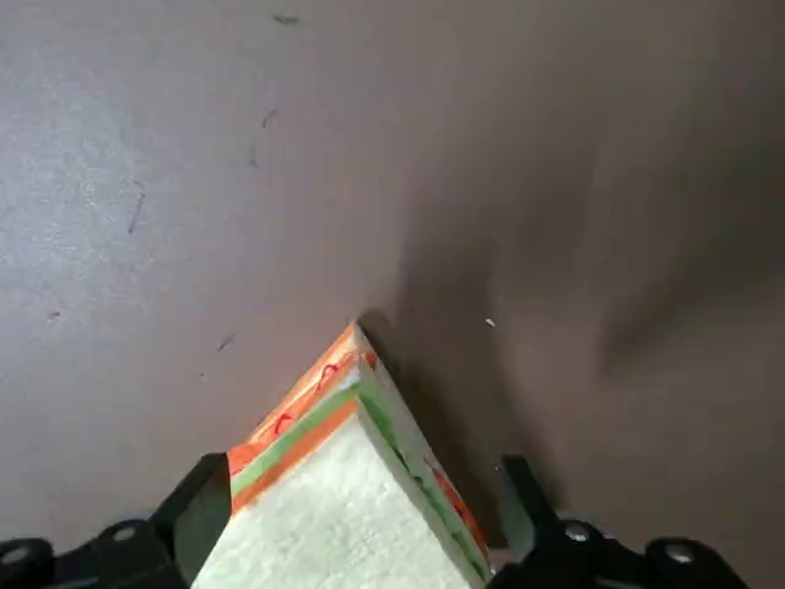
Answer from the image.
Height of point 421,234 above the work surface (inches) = 0.0
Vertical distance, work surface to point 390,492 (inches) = 1.8
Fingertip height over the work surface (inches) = 1.6
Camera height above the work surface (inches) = 6.0
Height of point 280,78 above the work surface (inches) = 0.0
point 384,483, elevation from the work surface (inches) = 1.8
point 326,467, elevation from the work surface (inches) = 1.8
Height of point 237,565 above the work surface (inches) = 2.0
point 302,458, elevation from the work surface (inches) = 1.8
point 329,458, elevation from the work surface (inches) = 1.8
